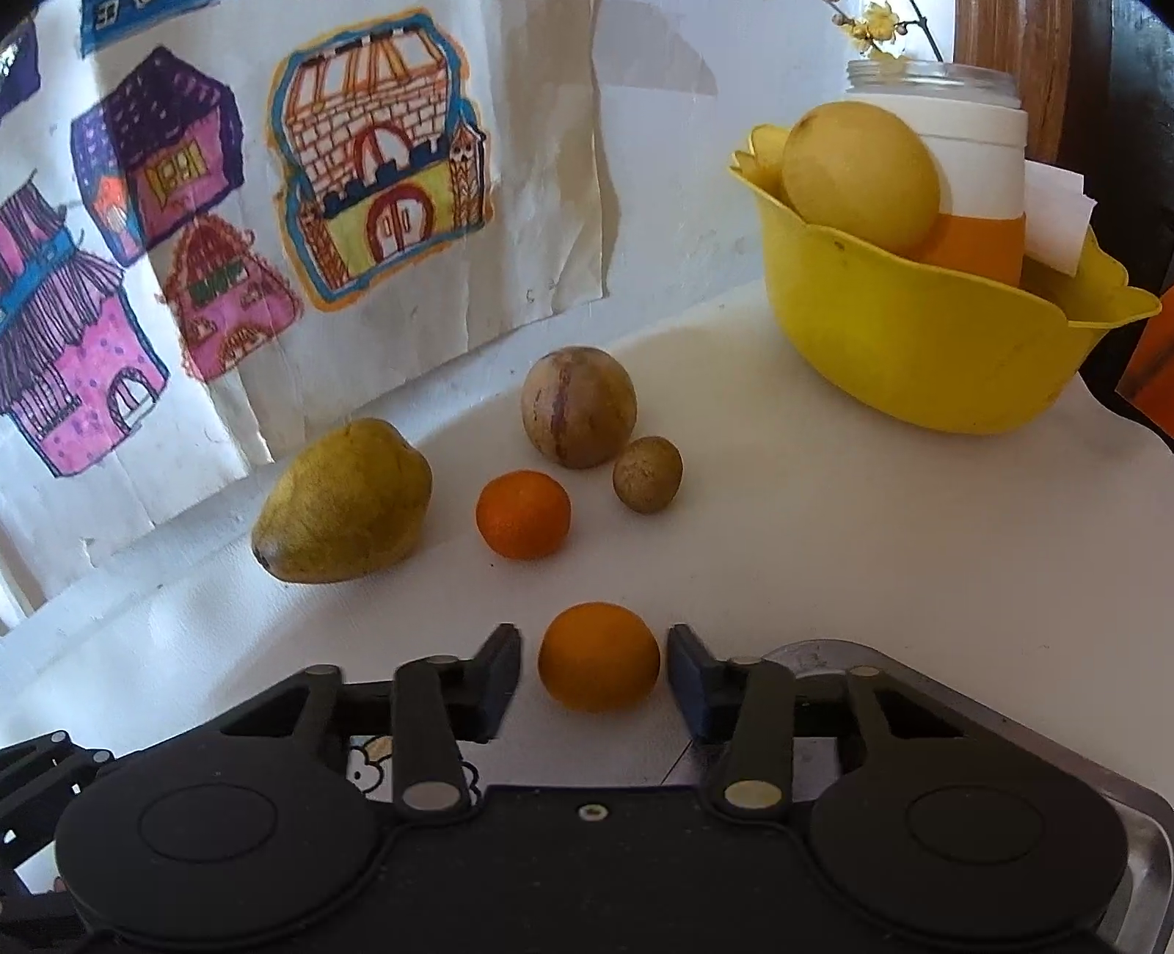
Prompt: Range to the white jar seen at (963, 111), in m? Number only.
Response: 0.13

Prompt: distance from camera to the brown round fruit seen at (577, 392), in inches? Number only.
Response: 8

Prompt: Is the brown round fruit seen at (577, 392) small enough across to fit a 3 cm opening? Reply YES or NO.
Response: NO

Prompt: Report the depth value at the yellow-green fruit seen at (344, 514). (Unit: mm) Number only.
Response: 172

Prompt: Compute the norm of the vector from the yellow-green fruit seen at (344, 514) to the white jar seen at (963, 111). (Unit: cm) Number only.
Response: 27

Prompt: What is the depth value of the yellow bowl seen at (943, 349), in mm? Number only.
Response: 170

